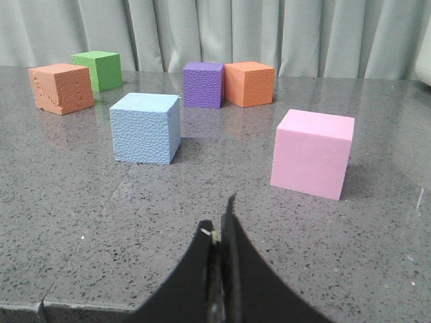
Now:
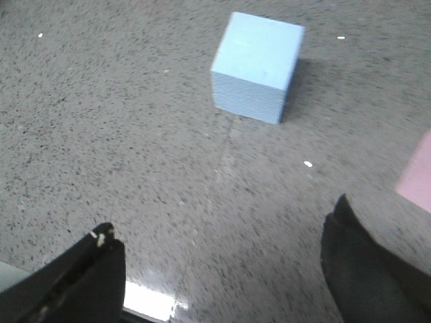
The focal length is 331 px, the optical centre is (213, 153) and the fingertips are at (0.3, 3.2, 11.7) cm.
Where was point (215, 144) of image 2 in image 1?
[113, 178]
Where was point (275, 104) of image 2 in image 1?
[164, 135]
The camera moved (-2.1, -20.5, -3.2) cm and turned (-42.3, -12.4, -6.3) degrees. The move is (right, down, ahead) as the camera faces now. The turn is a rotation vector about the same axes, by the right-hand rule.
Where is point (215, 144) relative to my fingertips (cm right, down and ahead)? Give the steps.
Same point in image 1: (113, 178)
Lens distortion: small
Corrected for the turn = (113, 178) rotated by (42.3, 12.4, 6.3) degrees = (188, -111)
Parallax in y = -111 - 144 = -255 px
Pixels from centre = -111 - 153 = -264 px
Depth = (focal length * move down - pixels from centre * move ahead) / parallax = (331 * (-20.5) - (-264) * (-3.2)) / (-255) = (-6785.5 - 844.8) / (-255) = -7630.3 / (-255) = 29.9 cm
Right of the camera = (x - centre x) * depth / focal length = (215 - 213) * 29.9 / 331 = 0.2 cm
Down from the camera = (y - centre y) * depth / focal length = (144 - 153) * 29.9 / 331 = -0.8 cm
Offset = (right, down, depth) - fingertips = (0.2, -0.8, 29.9) - (0.3, 3.2, 11.7) = (-0.1, -4.0, 18.2) cm
Between the fingers? no
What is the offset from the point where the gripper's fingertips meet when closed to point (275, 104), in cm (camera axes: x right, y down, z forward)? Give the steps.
Same point in image 1: (164, 135)
Lens distortion: small
Corrected for the turn = (164, 135) rotated by (42.3, 12.4, 6.3) degrees = (256, -185)
Parallax in y = -185 - 104 = -289 px
Pixels from centre = -185 - 153 = -338 px
Depth = (focal length * move down - pixels from centre * move ahead) / parallax = (331 * (-20.5) - (-338) * (-3.2)) / (-289) = (-6785.5 - 1081.6) / (-289) = -7867.1 / (-289) = 27.2 cm
Right of the camera = (x - centre x) * depth / focal length = (275 - 213) * 27.2 / 331 = 5.1 cm
Down from the camera = (y - centre y) * depth / focal length = (104 - 153) * 27.2 / 331 = -4.0 cm
Offset = (right, down, depth) - fingertips = (5.1, -4.0, 27.2) - (0.3, 3.2, 11.7) = (4.8, -7.2, 15.5) cm
Between the fingers? no
